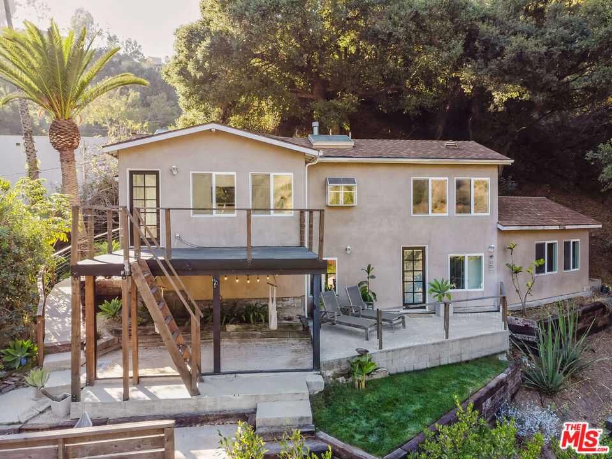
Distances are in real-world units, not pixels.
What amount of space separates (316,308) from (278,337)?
2461mm

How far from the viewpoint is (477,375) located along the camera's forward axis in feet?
30.3

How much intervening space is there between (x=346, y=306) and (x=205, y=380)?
16.1 feet

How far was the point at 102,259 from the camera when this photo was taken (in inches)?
317

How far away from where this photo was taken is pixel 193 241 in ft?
34.6

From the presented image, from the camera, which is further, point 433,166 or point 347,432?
point 433,166

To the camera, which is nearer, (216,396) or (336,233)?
(216,396)

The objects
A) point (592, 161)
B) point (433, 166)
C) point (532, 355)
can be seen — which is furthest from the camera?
point (592, 161)

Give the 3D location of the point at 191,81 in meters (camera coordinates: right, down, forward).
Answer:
(-6.69, -8.63, 22.77)

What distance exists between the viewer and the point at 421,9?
20.0 m

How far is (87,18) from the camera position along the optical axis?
5188 cm

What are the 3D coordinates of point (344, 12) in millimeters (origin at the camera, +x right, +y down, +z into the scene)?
(2153, -12120, 21734)

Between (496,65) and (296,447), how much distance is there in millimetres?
20512

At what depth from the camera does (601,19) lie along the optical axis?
18297mm

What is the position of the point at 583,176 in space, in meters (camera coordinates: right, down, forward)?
(17.37, -3.29, 24.36)

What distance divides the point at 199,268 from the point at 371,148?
318 inches

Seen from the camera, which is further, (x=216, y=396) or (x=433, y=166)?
(x=433, y=166)

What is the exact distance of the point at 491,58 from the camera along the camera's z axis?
20094 mm

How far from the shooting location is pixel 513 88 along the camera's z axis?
1908cm

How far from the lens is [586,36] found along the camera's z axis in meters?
18.8

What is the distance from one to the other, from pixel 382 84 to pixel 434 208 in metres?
12.5

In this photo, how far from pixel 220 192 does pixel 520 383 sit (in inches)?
372

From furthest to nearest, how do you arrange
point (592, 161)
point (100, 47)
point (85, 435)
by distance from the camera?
1. point (100, 47)
2. point (592, 161)
3. point (85, 435)
